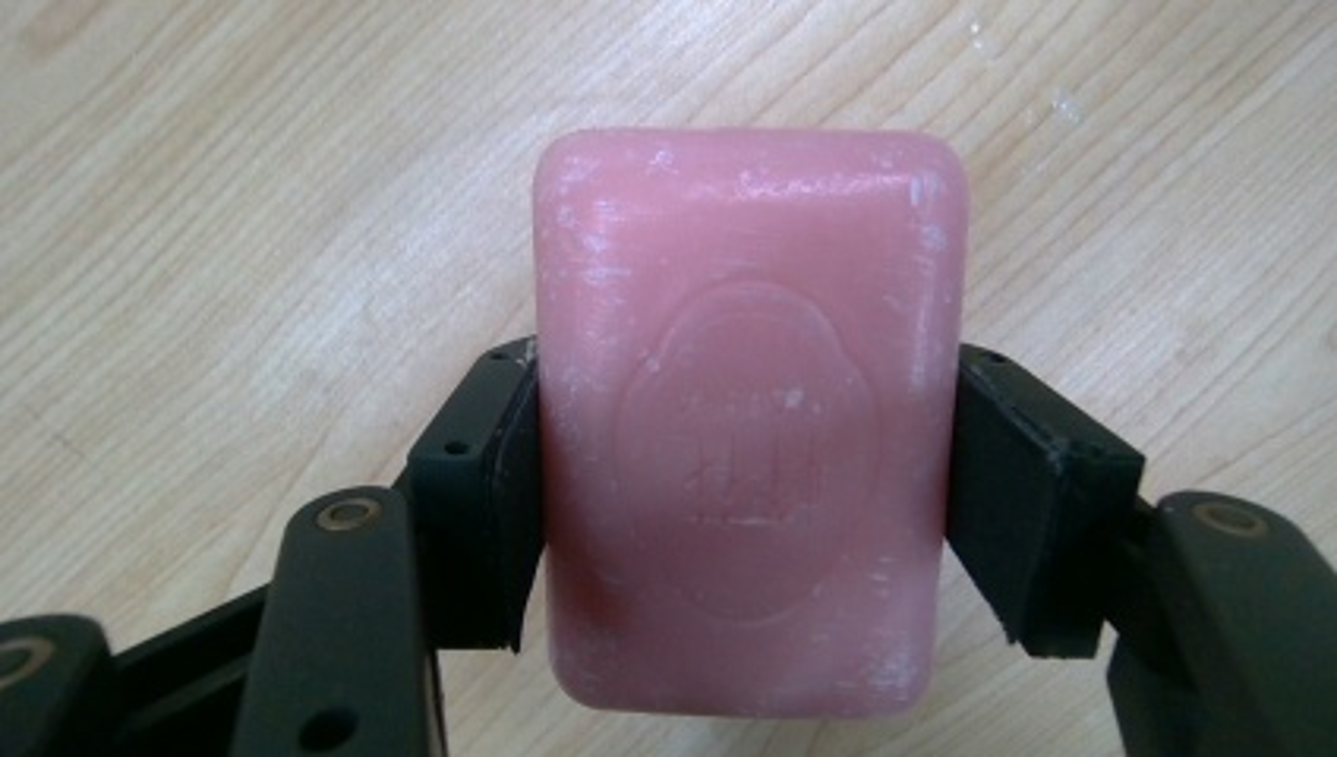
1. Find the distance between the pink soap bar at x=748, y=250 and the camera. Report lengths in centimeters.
approx. 7.1cm
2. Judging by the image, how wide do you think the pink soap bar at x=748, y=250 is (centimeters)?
approx. 4.5cm
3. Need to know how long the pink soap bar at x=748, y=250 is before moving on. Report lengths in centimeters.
approx. 6.6cm
